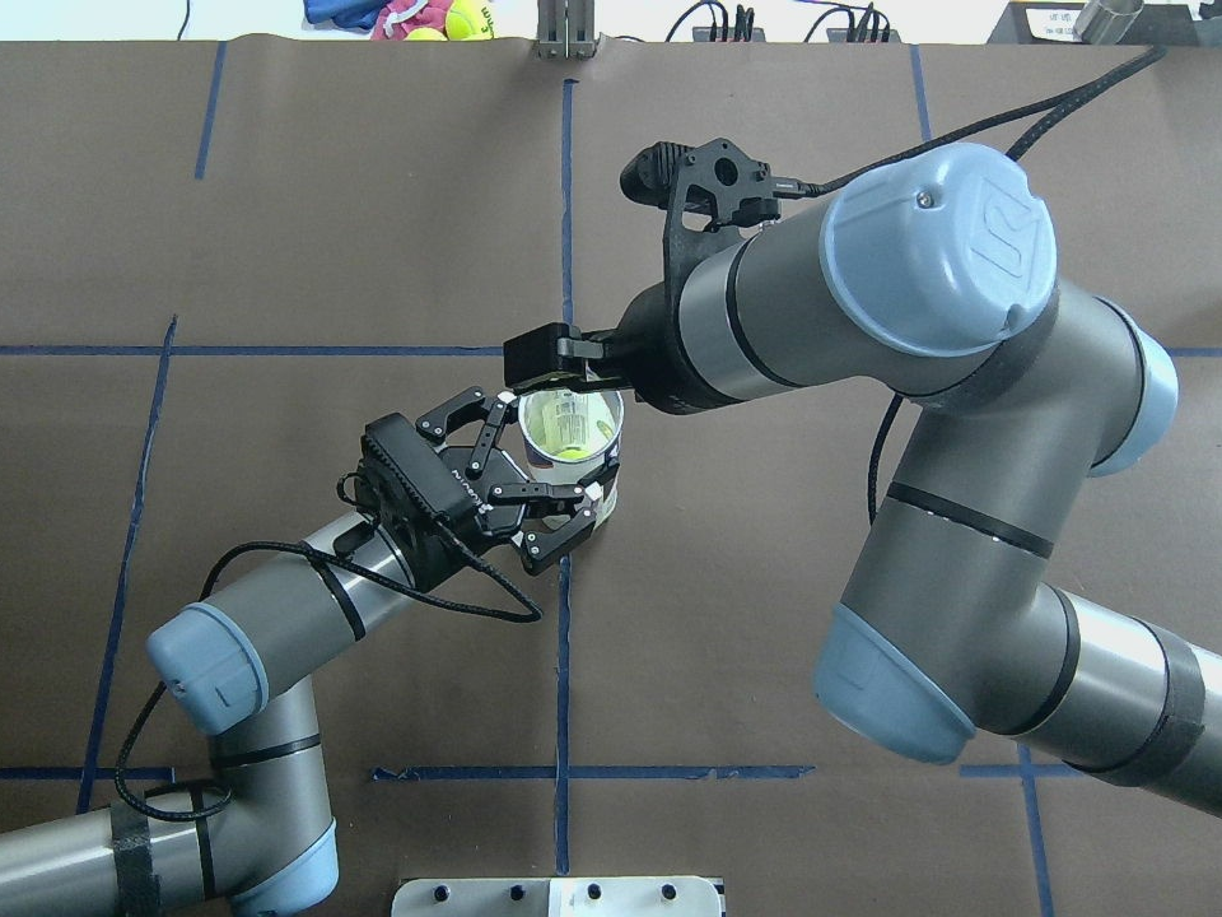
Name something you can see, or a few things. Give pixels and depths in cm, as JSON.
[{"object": "blue cloth", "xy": [359, 17], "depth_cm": 118.0}, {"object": "aluminium frame post", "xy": [565, 28], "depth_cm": 99.1}, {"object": "pink cloth", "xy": [396, 19], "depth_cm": 116.0}, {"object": "tennis balls beside cloth", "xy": [465, 19], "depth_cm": 111.6}, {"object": "small metal cylinder", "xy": [1104, 21], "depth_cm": 107.9}]
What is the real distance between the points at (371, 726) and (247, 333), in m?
0.41
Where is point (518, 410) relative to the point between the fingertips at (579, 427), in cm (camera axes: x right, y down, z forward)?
-4.4, -1.1, -3.0
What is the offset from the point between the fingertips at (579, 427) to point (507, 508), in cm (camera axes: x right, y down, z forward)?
-5.0, 5.9, -5.8
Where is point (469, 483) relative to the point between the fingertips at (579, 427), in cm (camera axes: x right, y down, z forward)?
-7.8, 4.1, -5.3
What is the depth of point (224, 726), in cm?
53.8
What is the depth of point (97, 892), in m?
0.55
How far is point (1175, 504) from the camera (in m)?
0.85
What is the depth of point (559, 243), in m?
0.94
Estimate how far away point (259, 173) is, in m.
0.97
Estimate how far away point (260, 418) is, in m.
0.86
